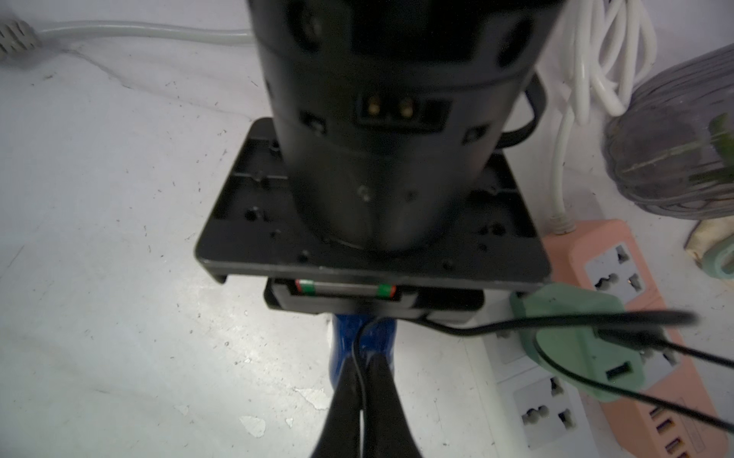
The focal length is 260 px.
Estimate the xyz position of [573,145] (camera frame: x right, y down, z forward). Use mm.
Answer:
(167, -58, 202)

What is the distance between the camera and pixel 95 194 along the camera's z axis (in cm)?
17.0

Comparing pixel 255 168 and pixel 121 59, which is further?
pixel 121 59

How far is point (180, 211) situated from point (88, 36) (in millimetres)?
129

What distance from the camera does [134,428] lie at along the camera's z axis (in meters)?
0.163

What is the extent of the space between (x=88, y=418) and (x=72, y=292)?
0.244 ft

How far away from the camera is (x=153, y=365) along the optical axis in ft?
0.546

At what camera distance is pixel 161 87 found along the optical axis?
0.178 metres

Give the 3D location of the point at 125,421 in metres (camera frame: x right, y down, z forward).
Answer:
(-0.150, 0.117, 0.163)

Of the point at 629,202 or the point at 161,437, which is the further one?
the point at 629,202

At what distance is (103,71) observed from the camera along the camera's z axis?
0.573ft

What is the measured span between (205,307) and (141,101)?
0.139 m

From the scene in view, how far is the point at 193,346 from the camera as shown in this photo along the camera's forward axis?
0.556ft

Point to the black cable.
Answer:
(468, 330)

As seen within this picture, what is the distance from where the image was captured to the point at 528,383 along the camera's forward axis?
156 millimetres

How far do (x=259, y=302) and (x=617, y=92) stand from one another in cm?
30.1

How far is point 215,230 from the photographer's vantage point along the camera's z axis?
75 mm
